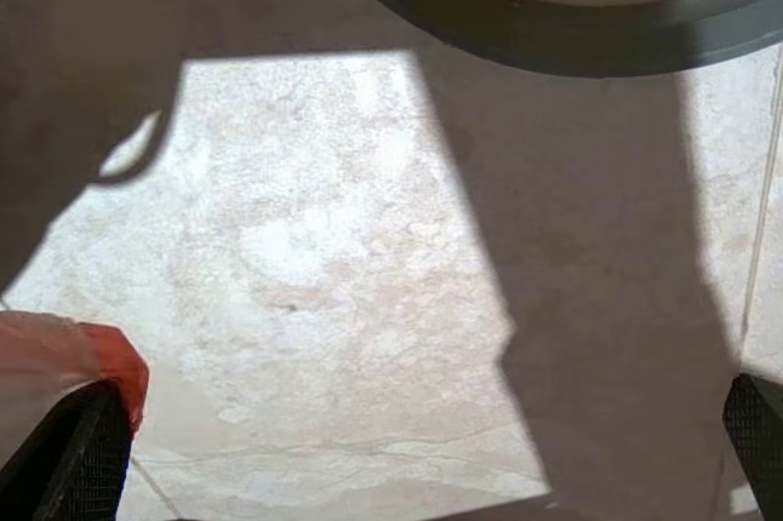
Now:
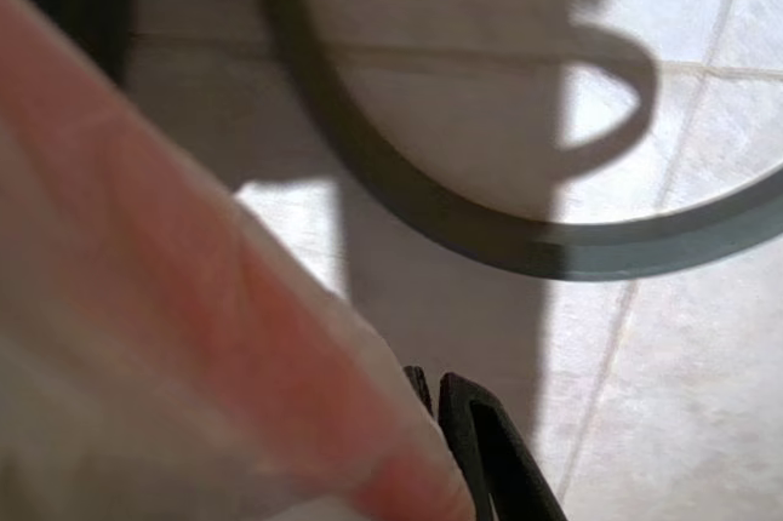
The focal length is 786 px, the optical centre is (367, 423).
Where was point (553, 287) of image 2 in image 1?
[688, 79]
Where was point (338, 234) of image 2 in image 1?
[420, 91]
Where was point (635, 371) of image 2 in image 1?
out of view
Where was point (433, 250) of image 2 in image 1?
[531, 77]
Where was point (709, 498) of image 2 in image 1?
out of view
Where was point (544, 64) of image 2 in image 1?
out of view
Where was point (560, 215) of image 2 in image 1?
out of view
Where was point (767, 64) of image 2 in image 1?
out of view
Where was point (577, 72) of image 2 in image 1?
out of view
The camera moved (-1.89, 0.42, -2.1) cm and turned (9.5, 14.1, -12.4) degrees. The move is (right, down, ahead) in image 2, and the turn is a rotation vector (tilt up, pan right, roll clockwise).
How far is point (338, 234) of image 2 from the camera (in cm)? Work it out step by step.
In image 1: (420, 91)
Lens distortion: small
Corrected for the turn = (420, 91) rotated by (-9.5, -14.1, 12.4) degrees = (282, 232)
Disparity in x = 282 - 338 = -56 px
Pixels from centre = 282 - 367 = -85 px
Depth = (focal length * move right - pixels from centre * move ahead) / disparity = (786 * (-1.89) - (-85) * (-2.1)) / (-56) = (-1485.54 - 178.5) / (-56) = -1664.04 / (-56) = 29.7 cm
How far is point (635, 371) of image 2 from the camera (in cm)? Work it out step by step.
In image 1: out of view, so can't triangulate
Depth ~ 35.6 cm
